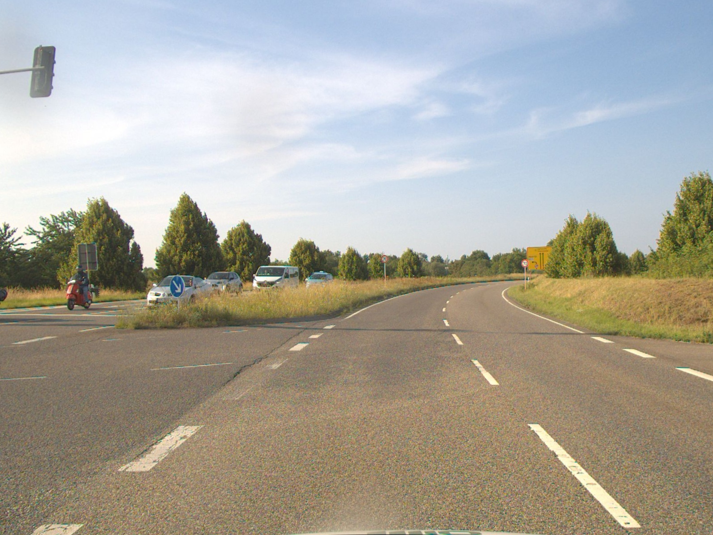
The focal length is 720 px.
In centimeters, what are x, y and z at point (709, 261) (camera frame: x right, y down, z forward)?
(1258, -19, 2514)

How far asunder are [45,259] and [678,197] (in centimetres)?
5691

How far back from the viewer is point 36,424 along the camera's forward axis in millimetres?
7488

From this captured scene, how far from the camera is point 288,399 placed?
9.03 m

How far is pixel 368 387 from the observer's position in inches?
390

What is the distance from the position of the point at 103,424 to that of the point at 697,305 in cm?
2055

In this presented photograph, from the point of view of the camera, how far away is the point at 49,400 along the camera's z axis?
901 cm

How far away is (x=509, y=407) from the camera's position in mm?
8551

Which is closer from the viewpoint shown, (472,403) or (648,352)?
(472,403)

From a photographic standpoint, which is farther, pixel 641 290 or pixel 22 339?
pixel 641 290

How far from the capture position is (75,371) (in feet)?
37.9

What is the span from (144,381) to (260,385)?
1762 mm

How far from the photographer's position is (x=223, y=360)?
13.2 metres

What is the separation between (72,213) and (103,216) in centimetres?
1691

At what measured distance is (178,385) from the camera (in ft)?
33.3

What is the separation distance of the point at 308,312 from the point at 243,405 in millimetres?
15975

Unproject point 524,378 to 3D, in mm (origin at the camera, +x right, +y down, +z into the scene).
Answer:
(2589, 1623, 10978)

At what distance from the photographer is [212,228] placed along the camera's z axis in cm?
7707

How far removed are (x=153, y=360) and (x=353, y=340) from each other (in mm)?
5341

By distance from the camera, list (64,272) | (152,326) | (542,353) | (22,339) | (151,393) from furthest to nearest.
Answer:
(64,272)
(152,326)
(22,339)
(542,353)
(151,393)

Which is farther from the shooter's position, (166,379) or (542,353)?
(542,353)

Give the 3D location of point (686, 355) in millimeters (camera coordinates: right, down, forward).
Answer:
(6636, 1689, 14220)

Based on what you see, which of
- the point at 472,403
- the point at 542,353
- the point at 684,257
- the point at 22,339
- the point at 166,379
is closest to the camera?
the point at 472,403
